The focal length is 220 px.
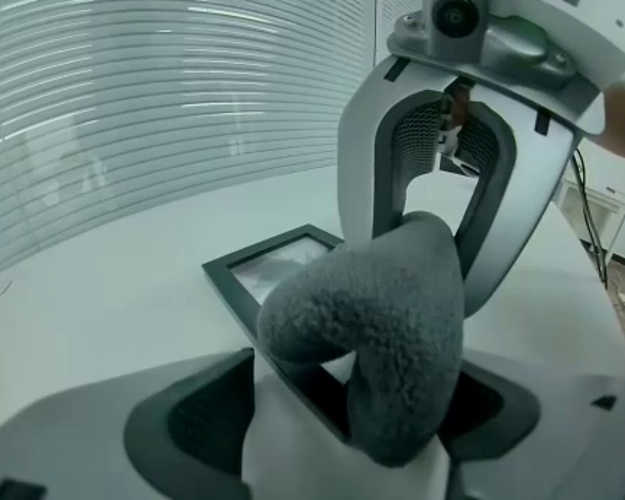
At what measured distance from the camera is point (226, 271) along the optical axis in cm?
16.1

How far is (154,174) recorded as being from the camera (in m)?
0.346

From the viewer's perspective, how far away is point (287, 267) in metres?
0.169

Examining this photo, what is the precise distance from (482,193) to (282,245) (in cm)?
15.3

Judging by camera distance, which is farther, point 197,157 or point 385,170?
point 197,157

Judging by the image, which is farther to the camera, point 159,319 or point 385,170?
point 159,319

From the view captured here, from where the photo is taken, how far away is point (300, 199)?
0.352 m

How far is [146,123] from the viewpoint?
0.299 m

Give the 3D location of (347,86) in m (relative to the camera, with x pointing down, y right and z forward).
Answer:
(-0.483, 0.098, 0.542)

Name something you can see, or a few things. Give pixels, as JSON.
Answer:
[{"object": "grey cloth", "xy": [369, 303]}]

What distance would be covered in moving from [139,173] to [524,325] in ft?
1.815

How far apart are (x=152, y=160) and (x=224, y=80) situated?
204 millimetres

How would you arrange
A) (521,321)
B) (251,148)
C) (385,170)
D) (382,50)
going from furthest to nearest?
(382,50), (251,148), (521,321), (385,170)

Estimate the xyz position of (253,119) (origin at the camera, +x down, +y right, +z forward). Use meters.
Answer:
(-0.281, -0.131, 0.425)

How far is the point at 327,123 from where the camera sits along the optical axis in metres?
0.559

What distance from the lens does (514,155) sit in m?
0.077

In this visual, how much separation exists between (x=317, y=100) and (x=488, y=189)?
1.830 feet

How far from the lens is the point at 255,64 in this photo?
36.4 centimetres
